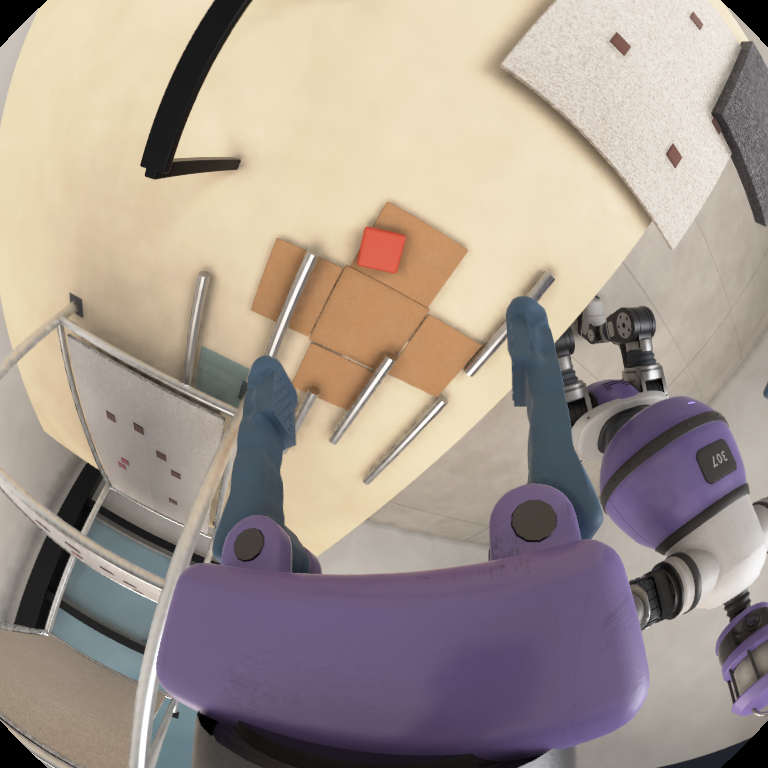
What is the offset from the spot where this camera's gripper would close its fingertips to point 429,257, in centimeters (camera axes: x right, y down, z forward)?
(4.9, -13.3, 20.1)

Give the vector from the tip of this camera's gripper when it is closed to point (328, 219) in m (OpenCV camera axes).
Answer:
(-0.067, -0.174, 0.180)

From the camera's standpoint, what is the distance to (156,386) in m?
0.410

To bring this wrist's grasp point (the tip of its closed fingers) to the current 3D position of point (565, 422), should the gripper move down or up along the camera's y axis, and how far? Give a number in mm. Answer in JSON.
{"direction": "down", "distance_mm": 25}

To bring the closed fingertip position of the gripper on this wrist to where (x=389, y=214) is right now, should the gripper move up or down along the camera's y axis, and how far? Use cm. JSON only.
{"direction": "up", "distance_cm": 17.3}

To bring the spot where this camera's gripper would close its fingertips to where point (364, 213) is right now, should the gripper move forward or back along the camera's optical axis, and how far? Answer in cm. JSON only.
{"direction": "forward", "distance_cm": 17.6}

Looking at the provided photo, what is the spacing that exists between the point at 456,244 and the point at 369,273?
109mm

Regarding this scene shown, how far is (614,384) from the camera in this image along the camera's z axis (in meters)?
0.776

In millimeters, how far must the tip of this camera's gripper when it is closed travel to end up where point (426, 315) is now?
270

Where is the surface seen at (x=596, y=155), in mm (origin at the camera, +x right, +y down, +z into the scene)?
(257, -276, 235)

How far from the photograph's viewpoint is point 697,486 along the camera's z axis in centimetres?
34.5

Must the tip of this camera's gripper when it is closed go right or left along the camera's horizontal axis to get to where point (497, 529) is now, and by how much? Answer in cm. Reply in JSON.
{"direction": "right", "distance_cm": 1.8}

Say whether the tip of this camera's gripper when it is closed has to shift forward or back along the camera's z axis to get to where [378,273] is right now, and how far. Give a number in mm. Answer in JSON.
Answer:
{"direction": "forward", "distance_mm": 215}

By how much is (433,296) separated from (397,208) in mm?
117

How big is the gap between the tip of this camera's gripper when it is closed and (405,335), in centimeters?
27.7

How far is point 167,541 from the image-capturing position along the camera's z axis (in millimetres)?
1245

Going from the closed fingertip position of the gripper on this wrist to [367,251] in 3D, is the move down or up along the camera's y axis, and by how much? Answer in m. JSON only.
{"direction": "up", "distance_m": 0.133}

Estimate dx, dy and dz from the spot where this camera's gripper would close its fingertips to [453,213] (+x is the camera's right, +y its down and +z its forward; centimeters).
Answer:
(7.5, -17.9, 17.1)

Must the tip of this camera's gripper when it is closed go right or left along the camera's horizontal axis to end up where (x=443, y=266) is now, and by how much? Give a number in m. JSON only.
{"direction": "right", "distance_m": 0.067}

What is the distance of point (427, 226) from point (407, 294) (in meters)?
0.088
